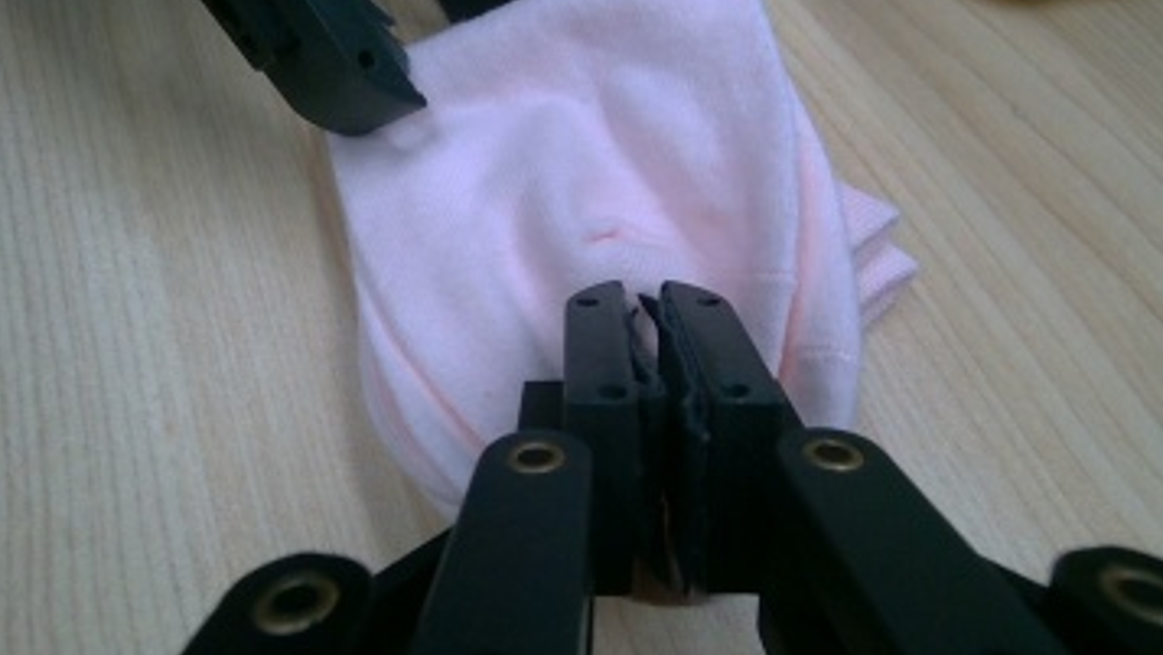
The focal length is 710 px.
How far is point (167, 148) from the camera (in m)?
0.130
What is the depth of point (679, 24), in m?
0.105
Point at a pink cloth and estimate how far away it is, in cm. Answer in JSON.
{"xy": [610, 154], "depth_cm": 10.9}
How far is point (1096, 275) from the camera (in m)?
0.144
